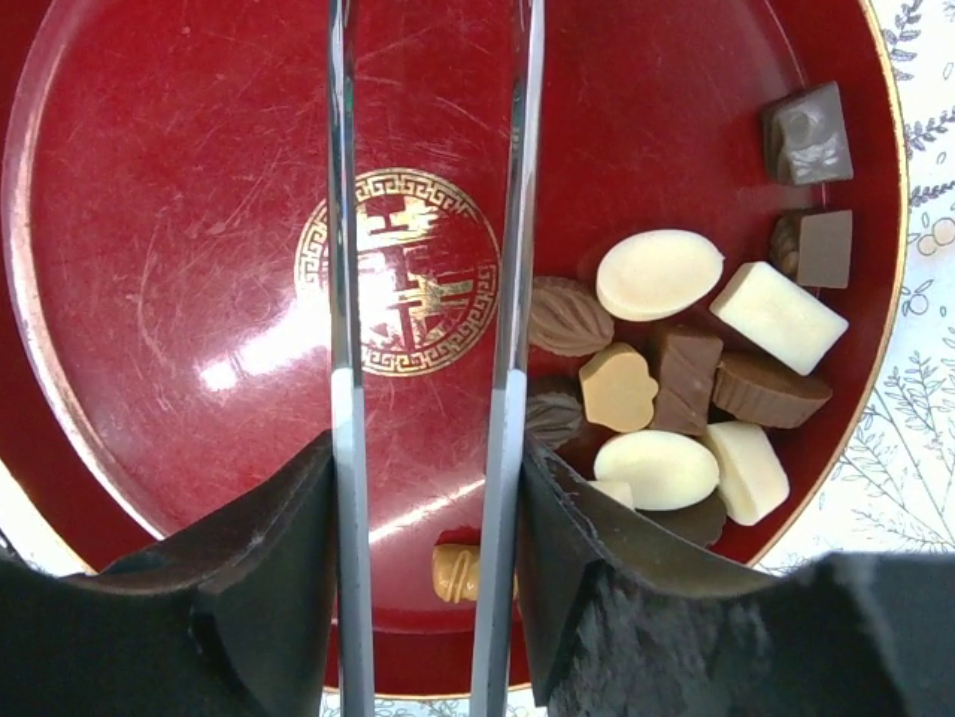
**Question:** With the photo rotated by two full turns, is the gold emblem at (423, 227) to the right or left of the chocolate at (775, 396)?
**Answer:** left

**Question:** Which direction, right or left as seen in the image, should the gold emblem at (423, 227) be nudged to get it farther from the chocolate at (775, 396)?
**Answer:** left

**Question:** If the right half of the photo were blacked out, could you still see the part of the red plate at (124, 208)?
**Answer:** yes

